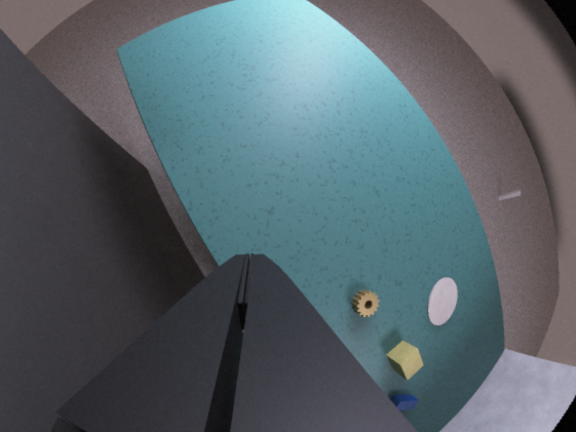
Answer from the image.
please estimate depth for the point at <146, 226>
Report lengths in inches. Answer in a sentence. Relative to the camera, the point at <146, 226> sits at a depth of 22.8 inches.
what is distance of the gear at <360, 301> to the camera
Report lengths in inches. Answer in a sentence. The camera depth at the gear at <360, 301> is 11.9 inches.
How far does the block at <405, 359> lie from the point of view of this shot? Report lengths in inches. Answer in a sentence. In this image, the depth of the block at <405, 359> is roughly 11.0 inches.
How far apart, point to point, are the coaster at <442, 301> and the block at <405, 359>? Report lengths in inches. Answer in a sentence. The segment joining the coaster at <442, 301> and the block at <405, 359> has a length of 6.1 inches.
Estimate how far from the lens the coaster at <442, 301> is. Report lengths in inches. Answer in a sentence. Relative to the camera, the coaster at <442, 301> sits at a depth of 13.9 inches.
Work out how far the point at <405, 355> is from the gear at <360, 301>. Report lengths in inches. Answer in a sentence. The estimated distance from the gear at <360, 301> to the point at <405, 355> is 5.8 inches.
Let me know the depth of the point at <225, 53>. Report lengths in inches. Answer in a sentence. The camera sees the point at <225, 53> at a depth of 13.9 inches.
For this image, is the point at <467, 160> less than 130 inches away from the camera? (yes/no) yes
